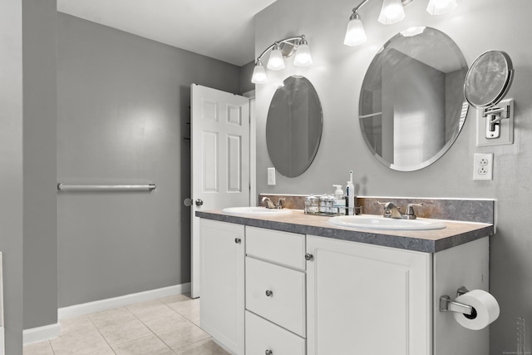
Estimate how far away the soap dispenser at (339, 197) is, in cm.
181.8
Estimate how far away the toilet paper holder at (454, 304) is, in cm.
103.7
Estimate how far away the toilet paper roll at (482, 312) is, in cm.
103.5
